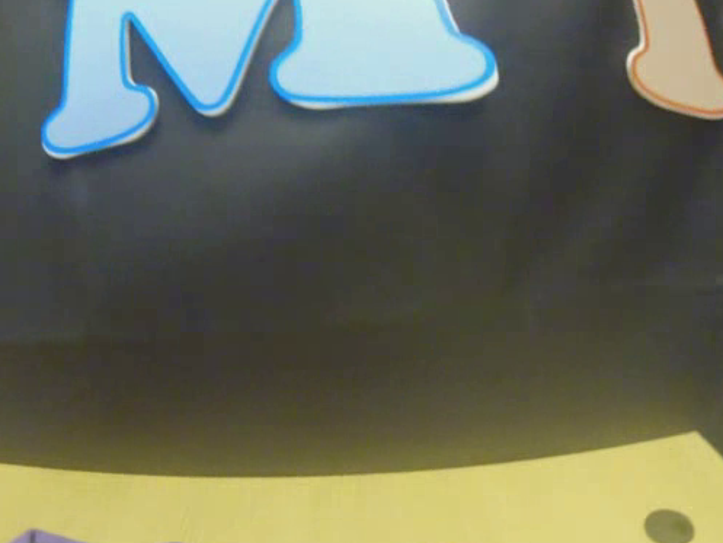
the camera and point (357, 169) more than 740 mm apart?

No.

the camera and point (365, 111) more than 500 mm apart?

No.

the camera and point (25, 419) more than 210 mm apart?

Yes.

the camera and point (153, 201) more than 700 mm apart?

No.

the camera and point (394, 117) more than 500 mm apart?

No.

